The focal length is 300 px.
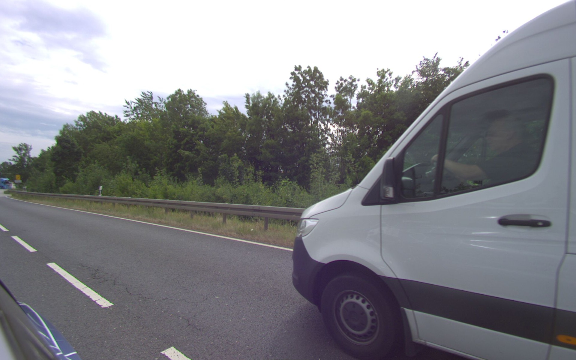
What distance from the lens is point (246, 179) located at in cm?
1303

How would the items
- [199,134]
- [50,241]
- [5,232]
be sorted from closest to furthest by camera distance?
[50,241] → [5,232] → [199,134]

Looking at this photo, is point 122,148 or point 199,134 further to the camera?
point 122,148

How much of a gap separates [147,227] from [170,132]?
22.1m

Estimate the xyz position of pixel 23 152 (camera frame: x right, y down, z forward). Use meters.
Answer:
(-59.81, -6.01, 68.83)

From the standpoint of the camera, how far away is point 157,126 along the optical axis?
33235mm

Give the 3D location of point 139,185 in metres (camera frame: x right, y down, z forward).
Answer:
(-9.78, 0.44, 20.30)

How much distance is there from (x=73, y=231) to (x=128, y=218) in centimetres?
326

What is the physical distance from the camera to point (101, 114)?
44.7 m

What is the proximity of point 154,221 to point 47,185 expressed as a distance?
31791 mm

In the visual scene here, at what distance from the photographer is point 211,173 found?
23941 millimetres

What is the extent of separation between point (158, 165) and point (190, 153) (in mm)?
13046

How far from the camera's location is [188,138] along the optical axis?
26.6m

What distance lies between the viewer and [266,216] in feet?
26.8

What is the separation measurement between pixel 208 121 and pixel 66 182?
49.1ft

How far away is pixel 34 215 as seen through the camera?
48.3ft

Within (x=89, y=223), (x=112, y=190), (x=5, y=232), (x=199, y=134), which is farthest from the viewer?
(x=199, y=134)

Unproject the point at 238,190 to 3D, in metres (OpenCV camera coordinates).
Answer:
(-2.13, 0.51, 14.33)

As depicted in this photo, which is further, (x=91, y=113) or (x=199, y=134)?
(x=91, y=113)

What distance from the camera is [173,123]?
103 ft

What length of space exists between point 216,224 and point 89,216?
7.88 meters

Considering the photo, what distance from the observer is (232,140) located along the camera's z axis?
909 inches
